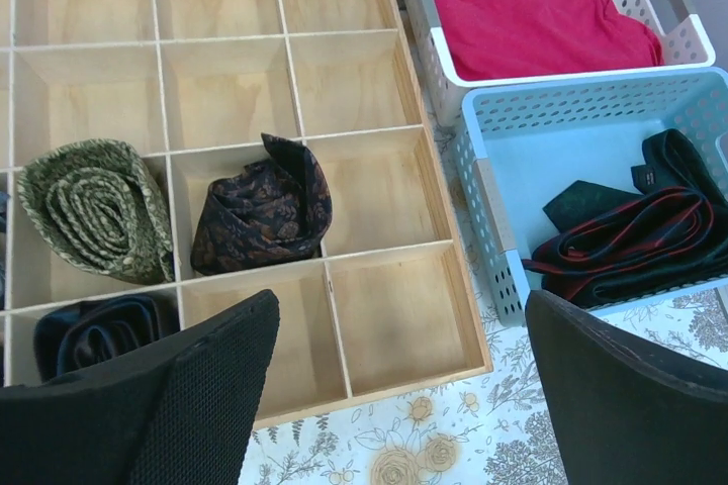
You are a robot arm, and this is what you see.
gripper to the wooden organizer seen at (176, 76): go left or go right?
Left.
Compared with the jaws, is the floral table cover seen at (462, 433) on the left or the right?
Right.
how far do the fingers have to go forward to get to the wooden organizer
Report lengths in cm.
30.5 cm.
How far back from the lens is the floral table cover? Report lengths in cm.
37.3 cm.
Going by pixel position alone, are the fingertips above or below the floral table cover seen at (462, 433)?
Above.
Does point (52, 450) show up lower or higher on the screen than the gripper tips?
Lower.
